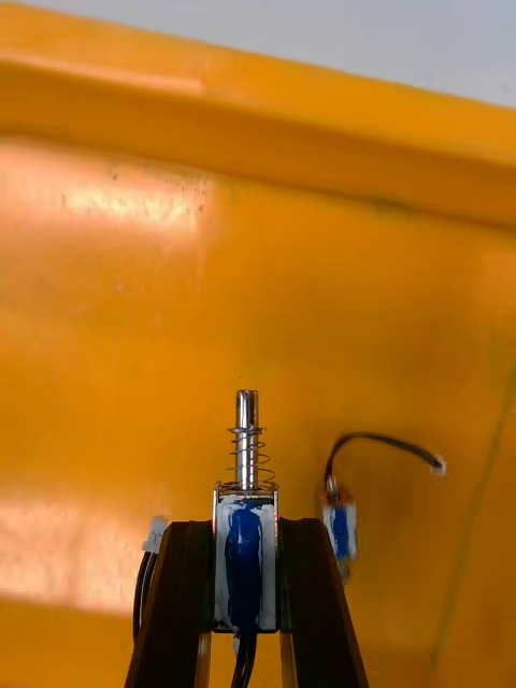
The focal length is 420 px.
The distance from the camera to the spot at x=65, y=397 is 0.191 metres.
Of the spot at x=46, y=584 and the spot at x=257, y=516, the camera is closer to the spot at x=257, y=516.
The estimated depth of the spot at x=466, y=461 from the camera is 0.202 metres.
